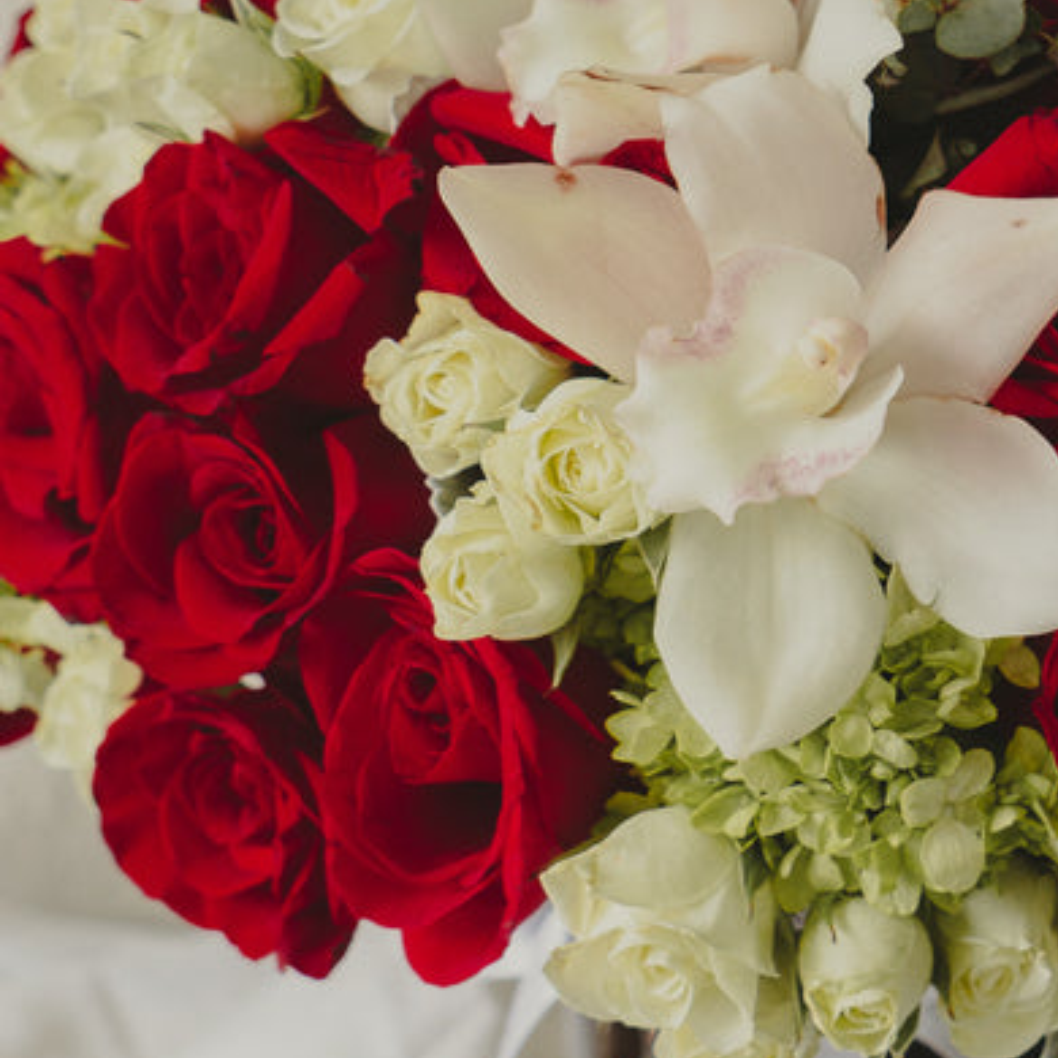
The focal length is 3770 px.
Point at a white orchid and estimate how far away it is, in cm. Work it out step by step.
Location: (804, 389)
Endpoints: (663, 112), (972, 633)
Size in pixels = √((972 - 663)² + (633 - 112)²) = 606 px
Actual size ≈ 8.8 cm
Depth = focal length · actual size / size in pixels = 3770 · 8.8 / 606 = 54.7 cm
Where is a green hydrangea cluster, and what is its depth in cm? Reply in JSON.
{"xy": [861, 766], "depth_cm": 58.3}
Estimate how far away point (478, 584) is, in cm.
56.9
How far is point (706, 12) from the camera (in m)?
0.570
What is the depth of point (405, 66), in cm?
62.2
